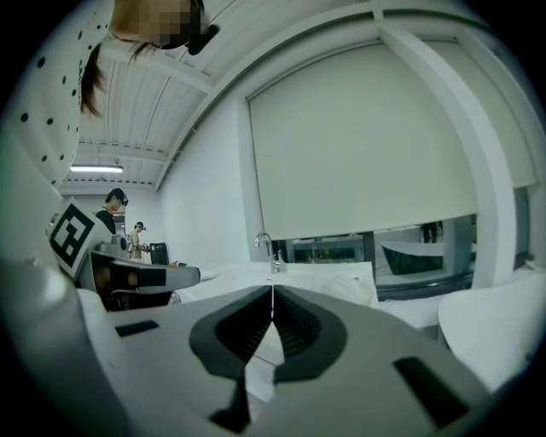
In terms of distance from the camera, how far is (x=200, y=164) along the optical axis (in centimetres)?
141.5

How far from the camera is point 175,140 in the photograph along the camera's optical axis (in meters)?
1.855

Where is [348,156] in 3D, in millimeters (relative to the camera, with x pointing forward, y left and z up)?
(674, -454, 383)

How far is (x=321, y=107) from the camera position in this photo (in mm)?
729

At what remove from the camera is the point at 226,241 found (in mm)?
1098

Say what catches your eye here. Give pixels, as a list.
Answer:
- ceiling lamp (95, 169)

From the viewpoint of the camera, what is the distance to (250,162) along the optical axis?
1080 millimetres

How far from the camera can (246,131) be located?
1078 mm

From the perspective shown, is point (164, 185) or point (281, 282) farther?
point (164, 185)

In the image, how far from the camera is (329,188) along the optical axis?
2.484ft

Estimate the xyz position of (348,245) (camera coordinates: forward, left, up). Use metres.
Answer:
(1.216, -0.776, -0.272)

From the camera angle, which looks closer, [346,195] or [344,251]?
[346,195]

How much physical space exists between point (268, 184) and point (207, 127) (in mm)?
1249

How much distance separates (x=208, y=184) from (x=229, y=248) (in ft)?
2.395

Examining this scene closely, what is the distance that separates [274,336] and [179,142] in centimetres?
273.7

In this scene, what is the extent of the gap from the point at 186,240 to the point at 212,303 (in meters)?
2.134

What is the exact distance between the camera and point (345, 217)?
2.330ft

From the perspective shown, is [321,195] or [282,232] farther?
[282,232]
